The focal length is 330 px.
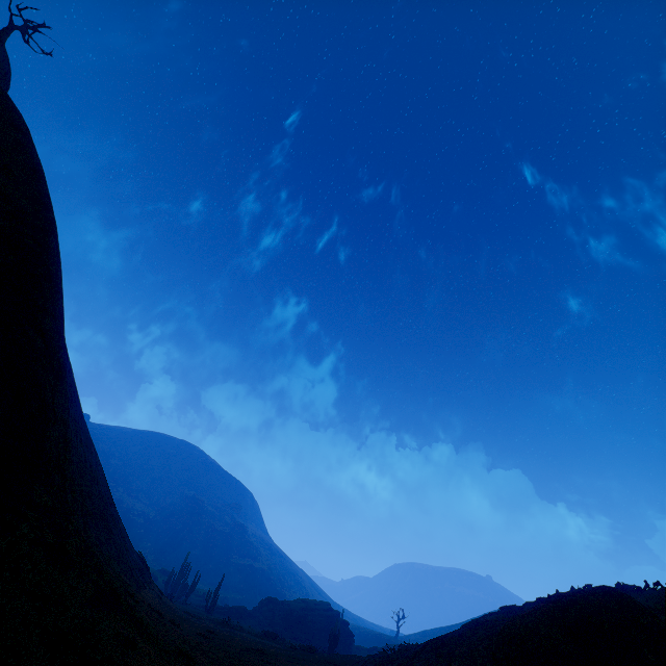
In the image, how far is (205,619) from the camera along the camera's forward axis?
26188 millimetres

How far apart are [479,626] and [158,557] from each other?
83.5 meters

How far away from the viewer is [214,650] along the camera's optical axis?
1088 cm

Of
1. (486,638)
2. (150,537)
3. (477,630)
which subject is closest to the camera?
(486,638)

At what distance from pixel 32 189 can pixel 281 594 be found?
94729 millimetres

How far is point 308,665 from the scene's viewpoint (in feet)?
53.6

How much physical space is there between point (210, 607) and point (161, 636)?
41248 mm

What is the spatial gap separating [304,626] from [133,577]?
38111 mm

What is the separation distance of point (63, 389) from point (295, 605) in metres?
52.9

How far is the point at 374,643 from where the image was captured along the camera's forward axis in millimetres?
71438

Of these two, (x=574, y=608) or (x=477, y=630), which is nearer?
(x=574, y=608)

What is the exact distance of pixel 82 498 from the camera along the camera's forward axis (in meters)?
13.4

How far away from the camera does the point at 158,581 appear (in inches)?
2296

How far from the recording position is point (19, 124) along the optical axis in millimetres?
10766

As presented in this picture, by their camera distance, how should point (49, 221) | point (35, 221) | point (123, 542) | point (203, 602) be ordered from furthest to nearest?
point (203, 602), point (123, 542), point (49, 221), point (35, 221)

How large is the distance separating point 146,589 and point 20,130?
21872 millimetres

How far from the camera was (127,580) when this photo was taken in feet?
43.8

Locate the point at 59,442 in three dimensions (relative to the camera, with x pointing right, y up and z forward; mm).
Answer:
(-6825, -2743, 8320)

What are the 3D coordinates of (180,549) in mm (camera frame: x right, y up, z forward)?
(-35452, -50455, 77438)

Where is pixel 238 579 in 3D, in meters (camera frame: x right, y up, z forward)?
(-21.23, -55.48, 75.06)

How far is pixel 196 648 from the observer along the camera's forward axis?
9.91m

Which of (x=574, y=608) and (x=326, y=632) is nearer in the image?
(x=574, y=608)

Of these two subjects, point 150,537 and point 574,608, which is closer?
point 574,608
